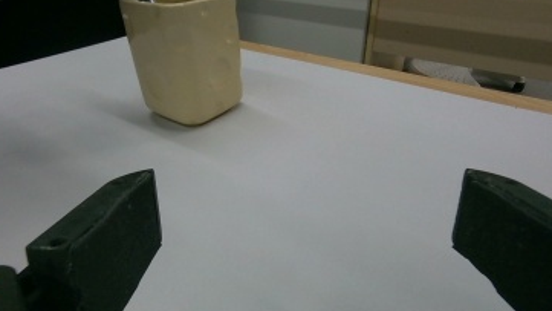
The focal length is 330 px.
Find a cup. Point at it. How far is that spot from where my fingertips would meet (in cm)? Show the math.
Where the fingertips would meet: at (303, 181), depth ≈ 11.2 cm
Cup: at (182, 28), depth ≈ 26.3 cm
Ahead = object depth − fingertip depth = 26.3 − 11.2 = 15.1 cm
Right of the fingertips ≈ -8.4 cm
Down from the fingertips ≈ -11.2 cm
Distance = √(ahead² + right² + down²) = √(15.1² + (-8.4)² + (-11.2)²) = 20.6 cm
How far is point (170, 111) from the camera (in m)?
0.313
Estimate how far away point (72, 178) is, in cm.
25.6
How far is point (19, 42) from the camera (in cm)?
94.4
